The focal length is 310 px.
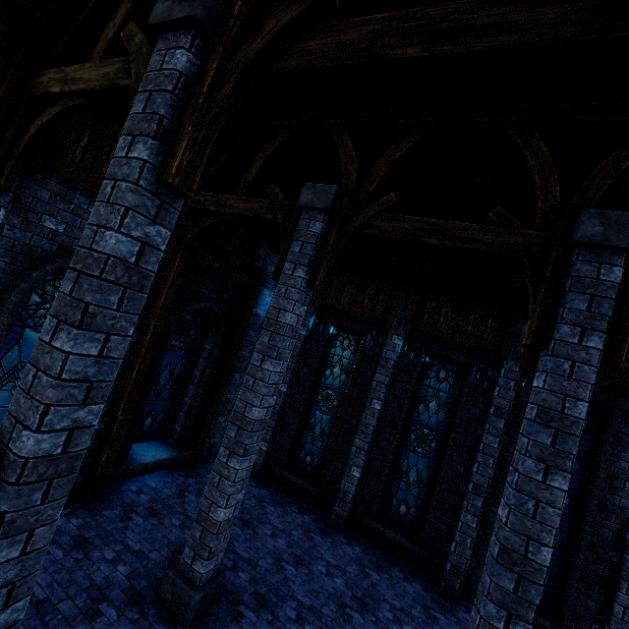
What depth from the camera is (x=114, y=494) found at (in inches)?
278

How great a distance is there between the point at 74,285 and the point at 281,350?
10.3ft

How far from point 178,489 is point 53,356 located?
712cm

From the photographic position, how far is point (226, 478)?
197 inches

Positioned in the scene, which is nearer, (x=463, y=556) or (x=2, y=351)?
(x=2, y=351)

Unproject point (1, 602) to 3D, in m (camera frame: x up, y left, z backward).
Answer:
(-2.21, 2.40, -2.41)

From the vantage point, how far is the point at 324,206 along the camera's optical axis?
5281 mm

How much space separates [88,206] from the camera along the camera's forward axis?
553 centimetres

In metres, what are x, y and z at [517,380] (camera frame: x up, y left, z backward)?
(-1.64, -5.03, -7.79)

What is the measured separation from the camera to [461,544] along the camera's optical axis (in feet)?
24.7

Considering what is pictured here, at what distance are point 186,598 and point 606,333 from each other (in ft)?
22.2

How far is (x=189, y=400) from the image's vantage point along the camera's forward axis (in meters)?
8.82

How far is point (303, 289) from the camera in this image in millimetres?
5324

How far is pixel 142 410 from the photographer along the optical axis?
727 cm

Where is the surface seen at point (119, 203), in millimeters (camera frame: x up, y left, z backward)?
(889, 1569, -2529)

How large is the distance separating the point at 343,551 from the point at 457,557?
8.91ft

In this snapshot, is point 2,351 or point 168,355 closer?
point 2,351

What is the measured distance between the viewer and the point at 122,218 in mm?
2518

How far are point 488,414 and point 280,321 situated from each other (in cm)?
609

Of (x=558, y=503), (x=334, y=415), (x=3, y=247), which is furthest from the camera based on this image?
(x=334, y=415)

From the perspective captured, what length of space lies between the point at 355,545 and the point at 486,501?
11.4 feet

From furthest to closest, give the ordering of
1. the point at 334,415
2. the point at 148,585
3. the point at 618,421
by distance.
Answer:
the point at 334,415
the point at 618,421
the point at 148,585
